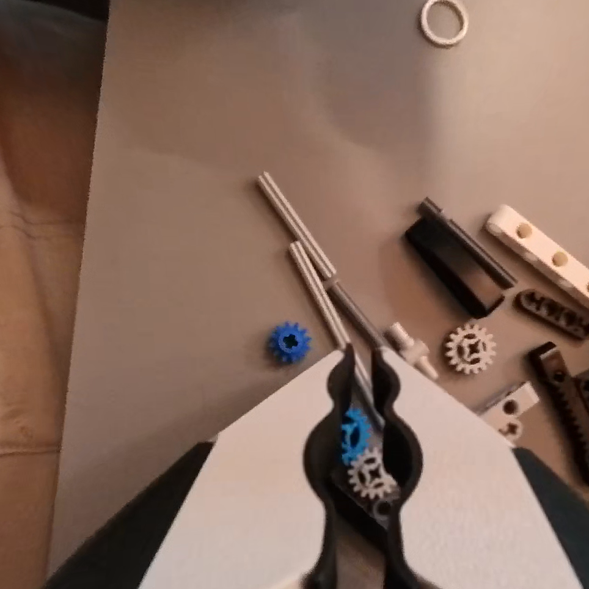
**Question:** If I'm looking through this camera, how far away is the spot at [564, 519] in centimeters? A rough figure will do. Return JSON.
**Answer:** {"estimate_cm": 7}

**Question:** Is the spot at [482, 294] at less than 6.9 cm from the camera? Return JSON.
**Answer:** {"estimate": false}

**Question:** How far is the spot at [179, 493] from me, looking through this camera in centimeters? A rough figure will do. Return JSON.
**Answer:** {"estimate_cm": 8}

**Question:** Range to the spot at [345, 378] in centimeters? A rough figure will do. Return JSON.
**Answer:** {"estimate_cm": 12}

**Question:** Which is further off, the spot at [275, 555] or the spot at [237, 443]? Return JSON.
**Answer:** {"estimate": "spot at [237, 443]"}

